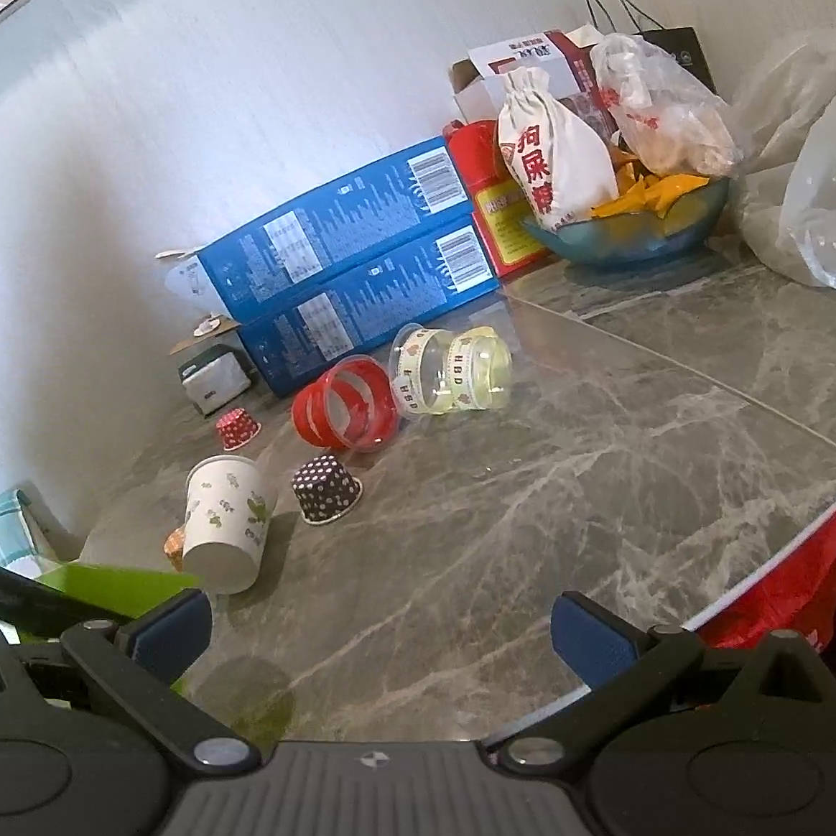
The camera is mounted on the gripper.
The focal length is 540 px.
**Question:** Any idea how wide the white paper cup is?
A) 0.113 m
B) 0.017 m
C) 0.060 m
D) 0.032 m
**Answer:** C

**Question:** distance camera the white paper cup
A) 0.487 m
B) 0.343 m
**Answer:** B

